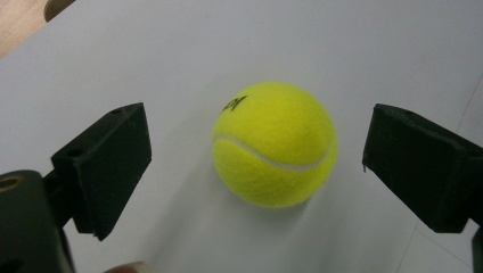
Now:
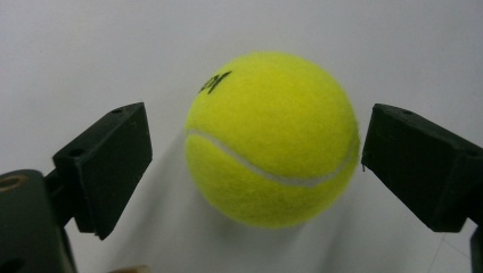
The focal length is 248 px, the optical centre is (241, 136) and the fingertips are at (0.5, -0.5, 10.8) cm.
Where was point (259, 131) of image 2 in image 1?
[266, 134]
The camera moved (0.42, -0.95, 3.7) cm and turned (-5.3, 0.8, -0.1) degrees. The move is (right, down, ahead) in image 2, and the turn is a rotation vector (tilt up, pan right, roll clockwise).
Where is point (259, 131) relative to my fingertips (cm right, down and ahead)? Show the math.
In image 1: (266, 134)
Lens distortion: small
Without the rotation = (266, 134) rotated by (5.3, -0.8, 0.1) degrees = (263, 111)
Disparity in y = 111 - 131 = -20 px
Pixels from centre = 111 - 136 = -25 px
Depth = (focal length × move down - pixels from centre × move ahead) / disparity = (248 × (-0.95) - (-25) × 3.7) / (-20) = (-235.6 - (-92.5)) / (-20) = -143.1 / (-20) = 7.2 cm
Right of the camera = (x - centre x) × depth / focal length = (259 - 241) × 7.2 / 248 = 0.5 cm
Down from the camera = (y - centre y) × depth / focal length = (131 - 136) × 7.2 / 248 = -0.1 cm
From the fingertips = (right, down, depth) - fingertips = (0.5, -0.1, 7.2) - (0.5, -0.5, 10.8) = (0.0, 0.4, -3.6) cm
Between the fingers? maybe
